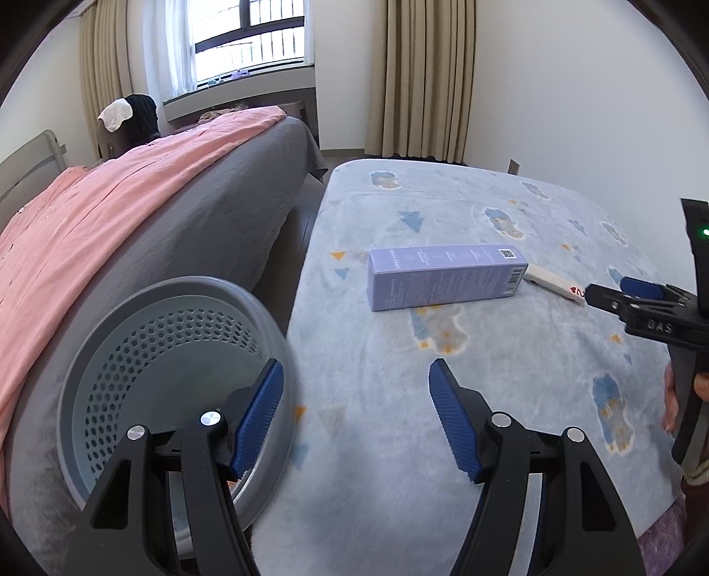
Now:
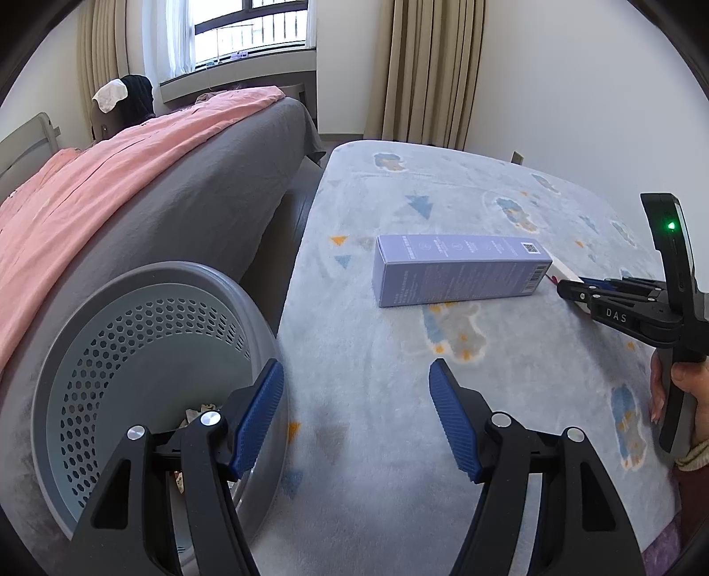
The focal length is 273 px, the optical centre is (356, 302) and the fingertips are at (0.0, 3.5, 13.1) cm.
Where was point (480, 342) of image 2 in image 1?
[462, 338]
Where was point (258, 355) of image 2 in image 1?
[271, 355]
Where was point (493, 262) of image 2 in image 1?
[469, 268]
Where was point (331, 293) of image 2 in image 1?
[332, 300]
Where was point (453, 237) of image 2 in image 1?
[437, 248]
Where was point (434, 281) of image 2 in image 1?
[418, 287]
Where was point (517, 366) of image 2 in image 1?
[496, 358]
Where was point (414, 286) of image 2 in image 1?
[401, 291]
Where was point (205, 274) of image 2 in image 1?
[222, 285]
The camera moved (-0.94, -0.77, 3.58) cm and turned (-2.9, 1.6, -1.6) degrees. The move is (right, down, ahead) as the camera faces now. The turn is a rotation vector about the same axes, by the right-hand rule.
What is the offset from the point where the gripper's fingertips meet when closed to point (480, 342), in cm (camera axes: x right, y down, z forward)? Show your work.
Match in image 1: (462, 338)
Lens distortion: too large to triangulate
Depth: about 18.5 cm
Right of the camera: about 9.1 cm
Down from the camera: about 2.9 cm
From the fingertips = (right, down, depth) - fingertips = (9.1, 2.9, 18.5) - (0.0, 3.5, 13.1) = (9.1, -0.6, 5.4) cm
Between the fingers? no
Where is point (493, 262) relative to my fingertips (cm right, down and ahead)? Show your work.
Match in image 1: (469, 268)
Lens distortion: too large to triangulate
Depth: about 18.1 cm
Right of the camera: about 10.1 cm
Down from the camera: about -2.9 cm
From the fingertips = (right, down, depth) - fingertips = (10.1, -2.9, 18.1) - (0.0, 3.5, 13.1) = (10.1, -6.4, 5.0) cm
Between the fingers? no
